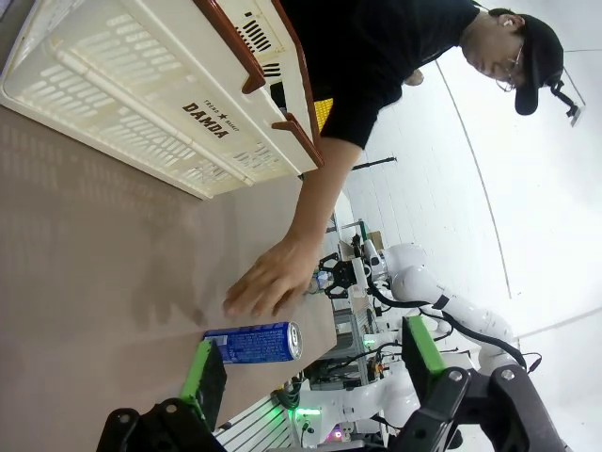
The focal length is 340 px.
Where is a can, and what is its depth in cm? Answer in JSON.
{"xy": [273, 343], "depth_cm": 41.2}
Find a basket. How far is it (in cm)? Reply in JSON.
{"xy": [160, 84], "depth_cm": 25.4}
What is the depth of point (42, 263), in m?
0.238
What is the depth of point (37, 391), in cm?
19.6
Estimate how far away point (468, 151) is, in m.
3.538
